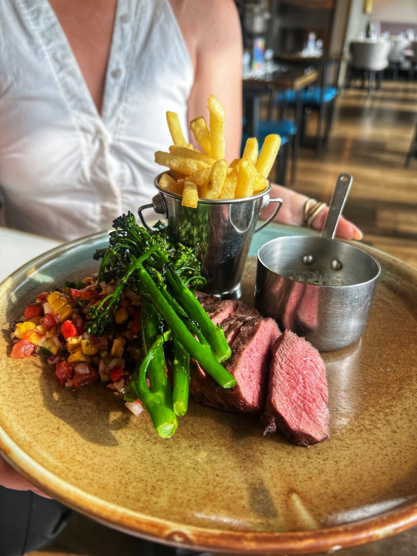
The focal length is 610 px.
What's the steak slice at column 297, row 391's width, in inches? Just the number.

1.3

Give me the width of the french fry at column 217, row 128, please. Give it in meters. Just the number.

0.009

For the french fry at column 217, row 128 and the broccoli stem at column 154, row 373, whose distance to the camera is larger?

french fry

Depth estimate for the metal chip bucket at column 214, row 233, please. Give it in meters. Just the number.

0.397

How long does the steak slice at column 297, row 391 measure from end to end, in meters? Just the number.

0.065

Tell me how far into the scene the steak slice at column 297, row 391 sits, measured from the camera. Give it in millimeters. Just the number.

340

